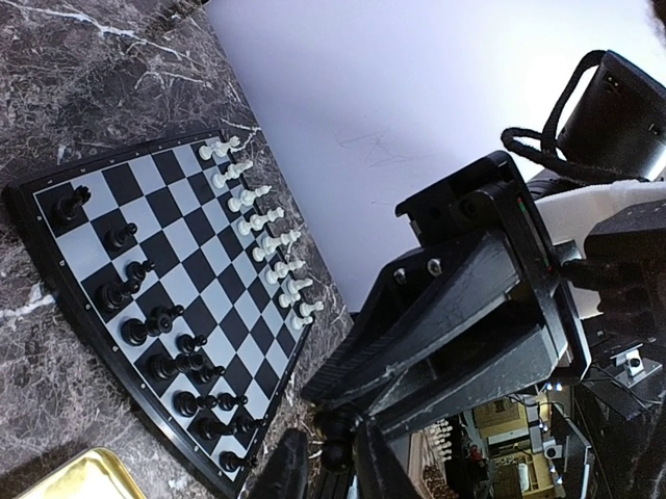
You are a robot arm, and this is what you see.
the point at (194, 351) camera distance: 25.9 centimeters
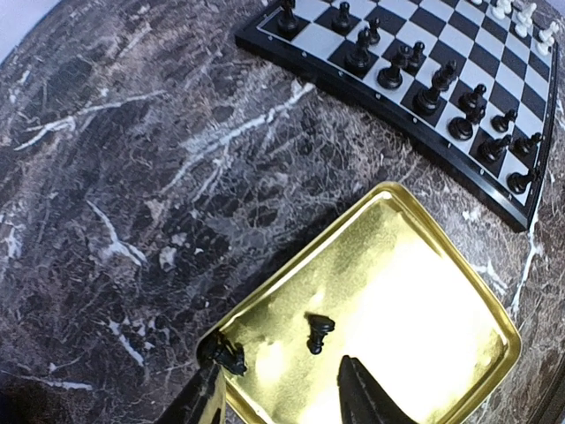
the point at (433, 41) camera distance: 21.0 centimeters
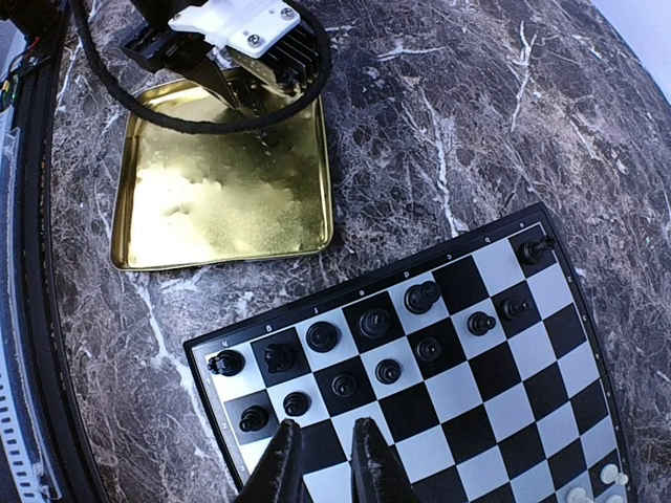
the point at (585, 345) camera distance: 20.9 centimeters
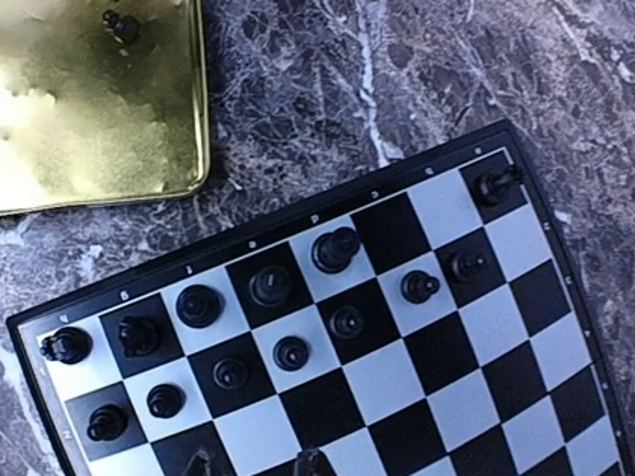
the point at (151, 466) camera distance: 21.3 centimeters
